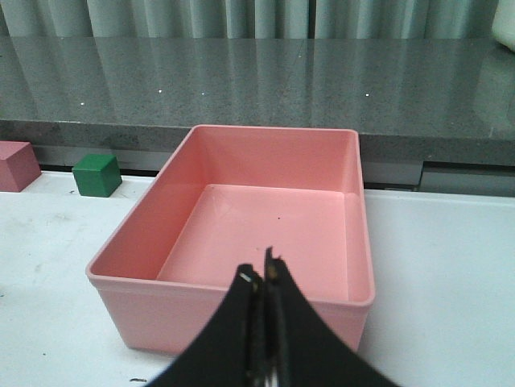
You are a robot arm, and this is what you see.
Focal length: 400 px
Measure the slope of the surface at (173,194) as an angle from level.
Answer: 87 degrees
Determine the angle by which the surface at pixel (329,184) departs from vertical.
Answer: 1 degree
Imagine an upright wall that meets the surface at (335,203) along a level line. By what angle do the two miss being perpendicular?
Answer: 0 degrees
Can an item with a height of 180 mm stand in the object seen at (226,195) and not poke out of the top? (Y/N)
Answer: N
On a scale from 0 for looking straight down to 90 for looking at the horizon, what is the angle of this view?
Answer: 57 degrees
